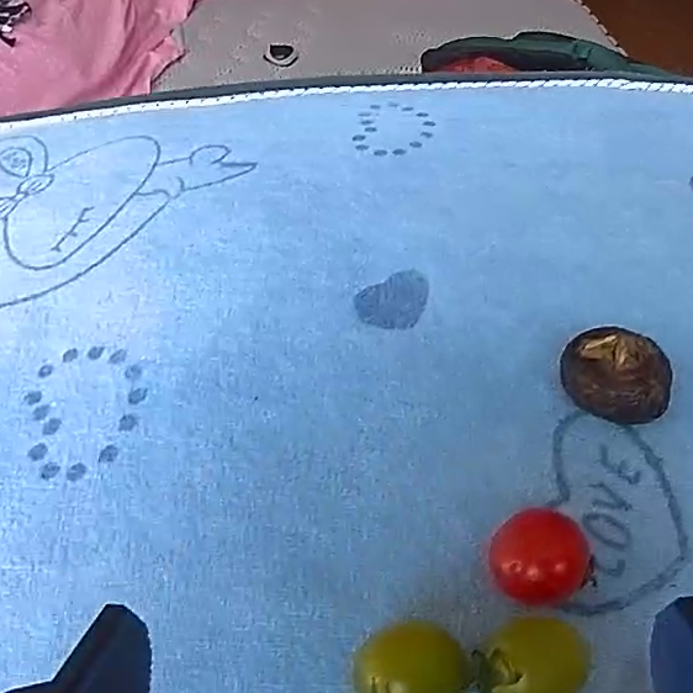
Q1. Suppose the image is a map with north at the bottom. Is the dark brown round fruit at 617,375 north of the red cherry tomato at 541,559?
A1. No

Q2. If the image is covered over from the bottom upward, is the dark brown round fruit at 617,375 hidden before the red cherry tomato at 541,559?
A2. No

